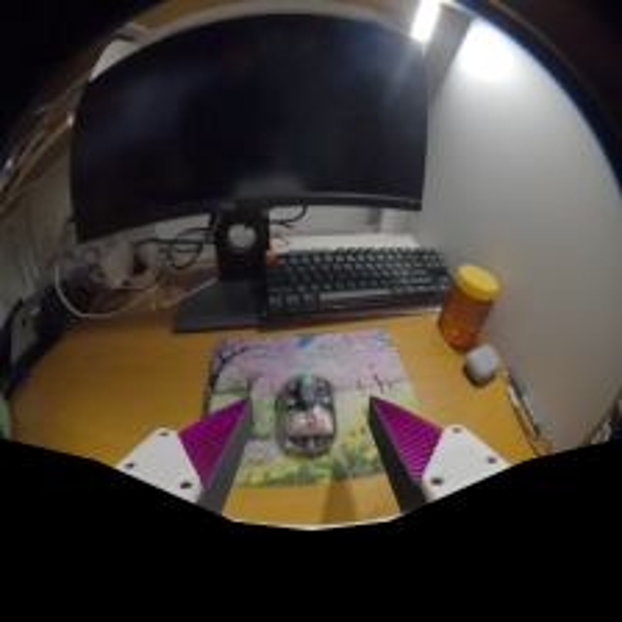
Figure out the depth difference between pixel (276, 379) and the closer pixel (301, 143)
Something like 5.8 cm.
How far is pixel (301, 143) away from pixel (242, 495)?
That's roughly 39.7 cm.
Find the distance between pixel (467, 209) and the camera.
34.8 cm, roughly.
